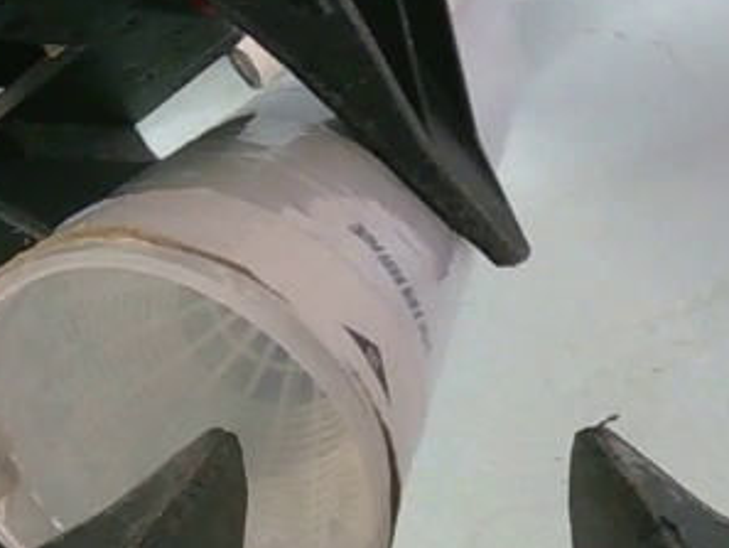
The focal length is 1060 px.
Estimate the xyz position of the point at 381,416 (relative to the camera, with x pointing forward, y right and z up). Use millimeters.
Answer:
(143, 2, -19)

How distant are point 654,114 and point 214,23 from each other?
0.343 metres

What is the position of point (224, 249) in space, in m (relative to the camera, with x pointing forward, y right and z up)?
(0.145, -0.019, 0.003)

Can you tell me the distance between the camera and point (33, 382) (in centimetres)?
15.7

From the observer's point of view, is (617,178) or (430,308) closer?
(430,308)

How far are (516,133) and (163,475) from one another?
1.399ft

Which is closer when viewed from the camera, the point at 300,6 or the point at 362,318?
the point at 362,318

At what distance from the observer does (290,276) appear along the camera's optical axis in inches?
5.78

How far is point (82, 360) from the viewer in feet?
0.519

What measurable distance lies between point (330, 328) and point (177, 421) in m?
0.036

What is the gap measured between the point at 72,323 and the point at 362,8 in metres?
0.097

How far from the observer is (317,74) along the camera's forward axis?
0.636 ft

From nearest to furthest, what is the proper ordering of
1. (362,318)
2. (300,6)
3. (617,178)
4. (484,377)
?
(362,318)
(300,6)
(484,377)
(617,178)

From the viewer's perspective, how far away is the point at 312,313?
0.473ft

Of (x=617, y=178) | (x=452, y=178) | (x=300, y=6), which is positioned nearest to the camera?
(x=300, y=6)

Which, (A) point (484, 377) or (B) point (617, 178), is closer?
(A) point (484, 377)

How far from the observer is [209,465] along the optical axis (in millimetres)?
127

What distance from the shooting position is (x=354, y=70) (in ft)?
0.636

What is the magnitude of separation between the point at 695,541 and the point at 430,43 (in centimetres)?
15.7

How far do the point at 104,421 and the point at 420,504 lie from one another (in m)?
0.313

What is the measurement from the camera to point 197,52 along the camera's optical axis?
24.9cm

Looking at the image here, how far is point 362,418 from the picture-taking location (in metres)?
0.144

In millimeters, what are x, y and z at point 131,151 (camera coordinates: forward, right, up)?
(259, -56, 29)
